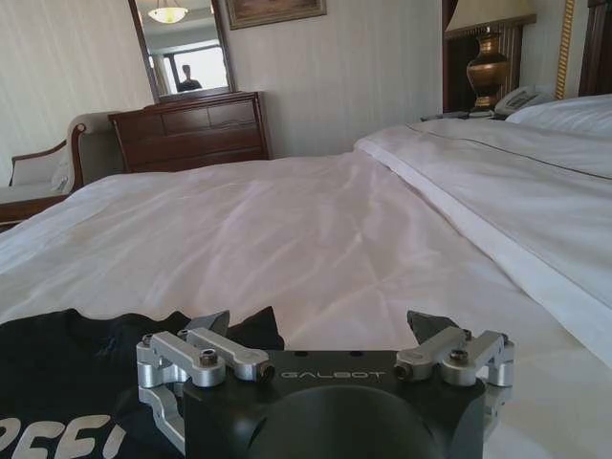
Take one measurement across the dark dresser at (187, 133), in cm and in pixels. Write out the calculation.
Actual size ≈ 112.1 cm
Opposite edges: (120, 142), (264, 124)
Size in the image = sqrt((264 - 120)^2 + (142 - 124)^2) = 145 px
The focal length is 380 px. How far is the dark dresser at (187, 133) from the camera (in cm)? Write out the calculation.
Depth = focal length * actual size / size in the image = 380 * 112.1 / 145 = 293.8 cm
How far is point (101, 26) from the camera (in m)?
3.00
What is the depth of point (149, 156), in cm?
291.0
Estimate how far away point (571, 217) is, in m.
0.43
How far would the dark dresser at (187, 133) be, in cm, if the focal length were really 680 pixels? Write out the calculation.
Depth = focal length * actual size / size in the image = 680 * 112.1 / 145 = 525.7 cm
